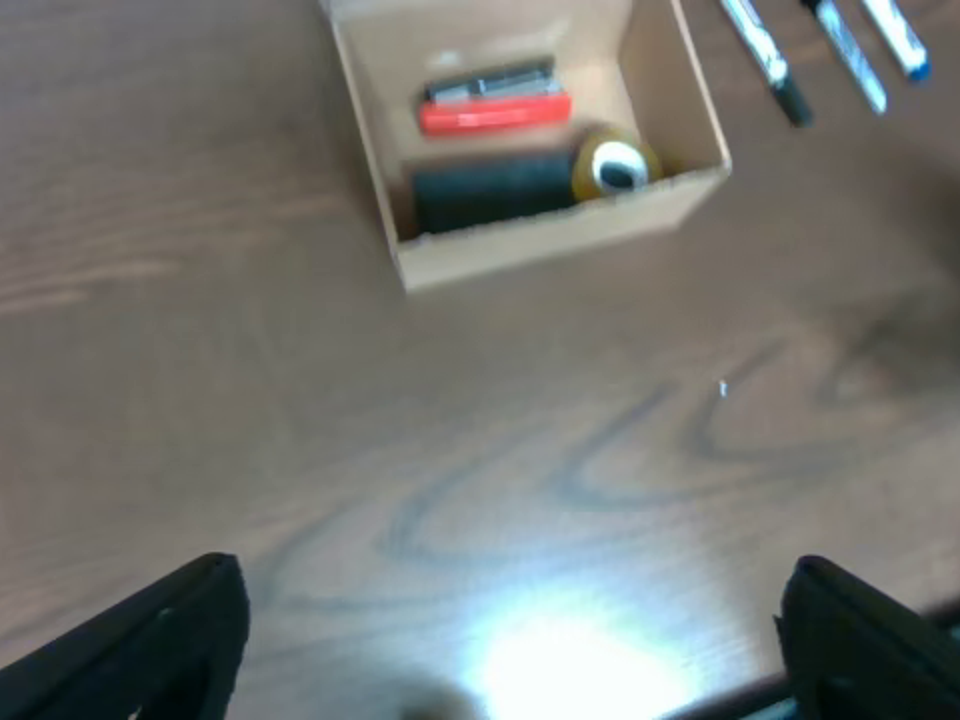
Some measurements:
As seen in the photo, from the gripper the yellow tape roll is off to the right.
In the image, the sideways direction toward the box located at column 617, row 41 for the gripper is right.
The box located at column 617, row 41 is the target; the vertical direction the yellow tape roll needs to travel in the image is up.
